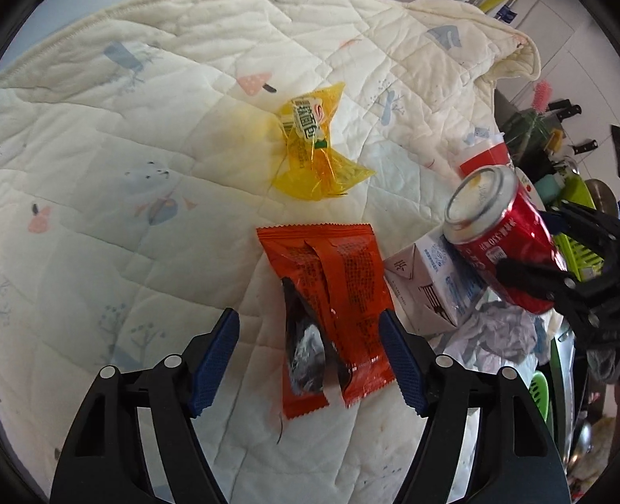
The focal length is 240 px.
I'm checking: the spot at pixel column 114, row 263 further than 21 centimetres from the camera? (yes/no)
No.
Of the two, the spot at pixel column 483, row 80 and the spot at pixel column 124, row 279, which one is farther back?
The spot at pixel column 483, row 80.
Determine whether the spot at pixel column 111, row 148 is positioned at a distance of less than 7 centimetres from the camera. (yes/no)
No.
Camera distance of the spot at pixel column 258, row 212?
15.7 centimetres.
